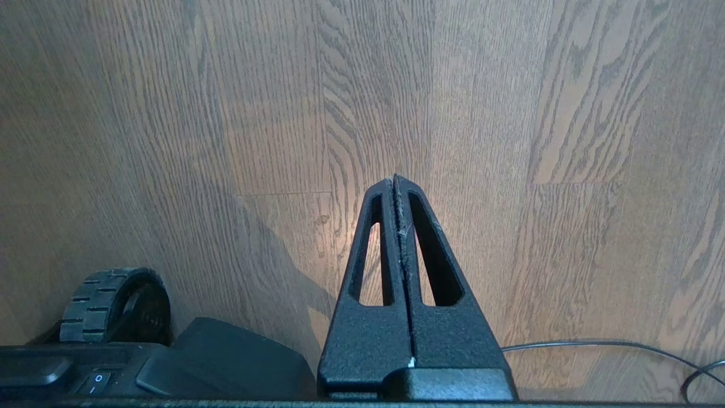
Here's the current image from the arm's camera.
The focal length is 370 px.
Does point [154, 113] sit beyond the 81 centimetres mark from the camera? nope
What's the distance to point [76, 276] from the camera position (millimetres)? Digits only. 532
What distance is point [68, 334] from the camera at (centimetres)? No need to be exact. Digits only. 41
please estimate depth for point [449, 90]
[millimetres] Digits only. 417
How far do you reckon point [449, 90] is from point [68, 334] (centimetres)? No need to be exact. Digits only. 51
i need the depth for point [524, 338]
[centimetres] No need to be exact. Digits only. 56
